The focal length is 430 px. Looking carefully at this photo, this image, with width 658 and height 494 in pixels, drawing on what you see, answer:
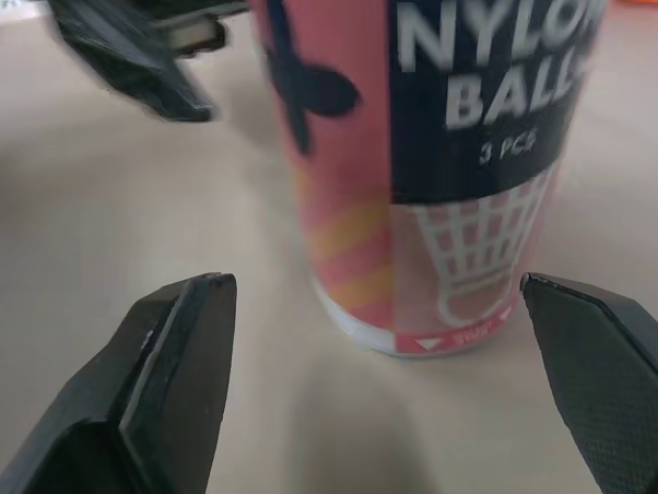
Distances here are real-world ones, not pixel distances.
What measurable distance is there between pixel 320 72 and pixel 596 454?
0.262ft

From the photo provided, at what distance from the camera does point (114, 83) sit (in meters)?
0.138

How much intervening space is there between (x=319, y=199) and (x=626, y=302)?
61mm

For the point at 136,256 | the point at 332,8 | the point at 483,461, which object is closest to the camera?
the point at 332,8

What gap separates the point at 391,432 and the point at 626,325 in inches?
2.32

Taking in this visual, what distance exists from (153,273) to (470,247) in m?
0.114

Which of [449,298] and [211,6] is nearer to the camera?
[449,298]

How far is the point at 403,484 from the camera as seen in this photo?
0.095m

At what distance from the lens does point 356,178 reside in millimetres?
83

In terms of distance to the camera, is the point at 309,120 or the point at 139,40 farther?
the point at 139,40

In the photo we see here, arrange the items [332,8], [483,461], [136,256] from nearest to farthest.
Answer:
[332,8] → [483,461] → [136,256]

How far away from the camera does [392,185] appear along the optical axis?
3.18 inches

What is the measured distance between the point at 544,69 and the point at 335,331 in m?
0.087

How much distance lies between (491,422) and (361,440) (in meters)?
0.032

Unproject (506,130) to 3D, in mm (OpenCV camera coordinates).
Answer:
(31, -20, 73)

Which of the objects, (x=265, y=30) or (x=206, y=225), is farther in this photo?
(x=206, y=225)

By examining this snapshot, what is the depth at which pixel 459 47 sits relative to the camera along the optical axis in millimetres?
62

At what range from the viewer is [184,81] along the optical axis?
0.402 ft

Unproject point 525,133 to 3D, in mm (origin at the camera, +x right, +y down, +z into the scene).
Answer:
(35, -20, 75)

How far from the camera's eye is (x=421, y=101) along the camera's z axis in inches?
2.67

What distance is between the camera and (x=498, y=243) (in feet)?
0.305

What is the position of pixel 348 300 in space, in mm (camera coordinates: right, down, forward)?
(5, 14, 114)

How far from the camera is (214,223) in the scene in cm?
17.3
